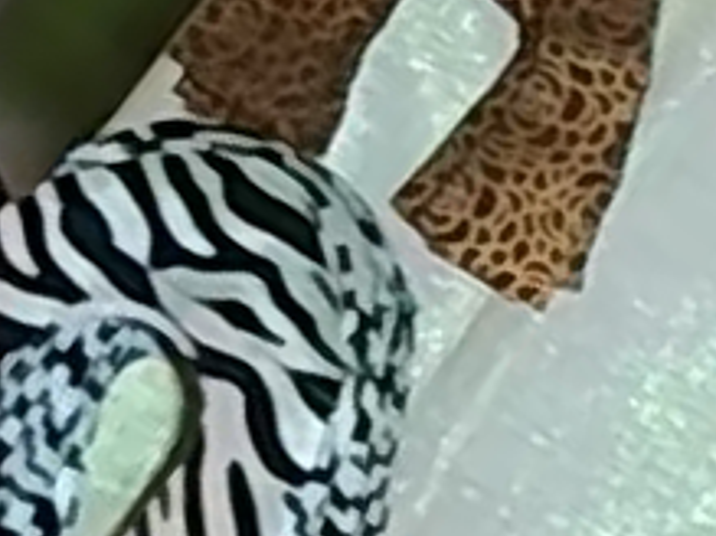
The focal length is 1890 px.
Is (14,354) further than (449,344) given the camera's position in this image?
No

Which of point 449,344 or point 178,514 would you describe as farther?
point 449,344

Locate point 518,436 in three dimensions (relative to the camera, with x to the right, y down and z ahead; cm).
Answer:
(5.7, 6.0, 66.7)

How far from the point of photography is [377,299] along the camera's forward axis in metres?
0.633

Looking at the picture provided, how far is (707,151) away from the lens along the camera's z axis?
696 mm

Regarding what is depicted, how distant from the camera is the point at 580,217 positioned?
685 mm

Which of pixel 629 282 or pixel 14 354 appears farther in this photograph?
pixel 629 282

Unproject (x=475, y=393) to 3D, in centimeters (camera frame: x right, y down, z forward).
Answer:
(4.2, 4.5, 67.3)

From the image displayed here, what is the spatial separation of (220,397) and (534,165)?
153 mm

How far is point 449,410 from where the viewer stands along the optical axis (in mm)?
673

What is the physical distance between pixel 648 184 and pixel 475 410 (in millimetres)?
107

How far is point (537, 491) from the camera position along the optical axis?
65.8cm

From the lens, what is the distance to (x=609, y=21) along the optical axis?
0.691m

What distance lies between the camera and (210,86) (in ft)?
2.261

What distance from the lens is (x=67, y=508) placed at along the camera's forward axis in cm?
64.9

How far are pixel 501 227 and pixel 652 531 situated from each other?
12.1cm

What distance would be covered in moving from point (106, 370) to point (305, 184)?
0.313 feet

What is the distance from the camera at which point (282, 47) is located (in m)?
0.691

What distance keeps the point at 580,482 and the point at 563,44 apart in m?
0.161

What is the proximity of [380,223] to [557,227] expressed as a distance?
6.4cm

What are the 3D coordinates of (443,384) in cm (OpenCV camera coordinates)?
(3.0, 4.1, 67.6)
